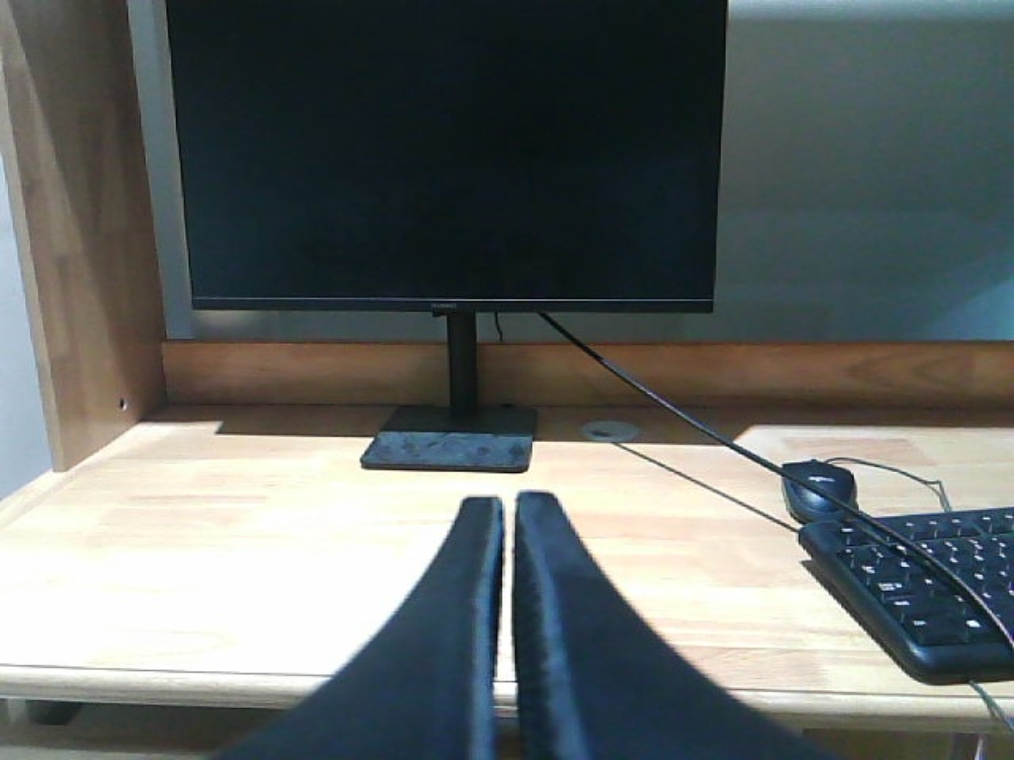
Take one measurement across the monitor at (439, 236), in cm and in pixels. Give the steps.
Actual size ~ 52.3 cm
Endpoints: (186, 236), (715, 236)
Size in pixels = 715 - 186 = 529 px
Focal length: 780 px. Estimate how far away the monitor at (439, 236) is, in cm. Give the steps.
Distance from the camera = focal length * actual size / size in pixels = 780 * 52.3 / 529 = 77.1 cm
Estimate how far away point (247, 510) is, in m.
0.705
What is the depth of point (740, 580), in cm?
57.1
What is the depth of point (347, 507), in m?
0.701
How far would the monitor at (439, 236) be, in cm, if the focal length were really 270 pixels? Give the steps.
Distance from the camera = focal length * actual size / size in pixels = 270 * 52.3 / 529 = 26.7 cm
